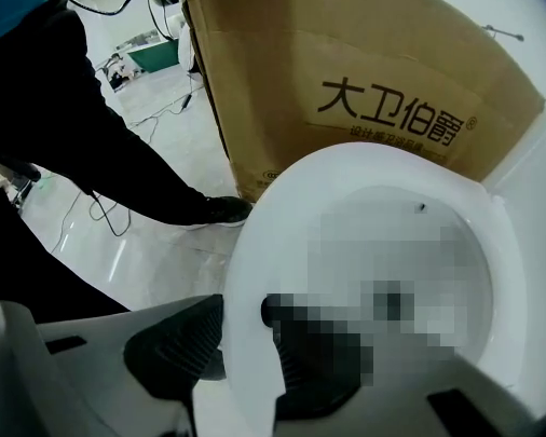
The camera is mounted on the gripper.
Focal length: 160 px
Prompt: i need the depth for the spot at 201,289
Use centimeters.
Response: 48.1 centimeters

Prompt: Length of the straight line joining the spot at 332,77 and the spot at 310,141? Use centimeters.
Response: 15.2 centimeters

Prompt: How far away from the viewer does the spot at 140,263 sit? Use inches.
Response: 19.8 inches

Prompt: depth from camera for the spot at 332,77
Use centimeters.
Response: 23.1 centimeters

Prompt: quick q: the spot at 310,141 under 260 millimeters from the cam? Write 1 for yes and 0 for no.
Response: 0

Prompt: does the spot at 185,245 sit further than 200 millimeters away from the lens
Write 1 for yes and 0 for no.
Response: 1

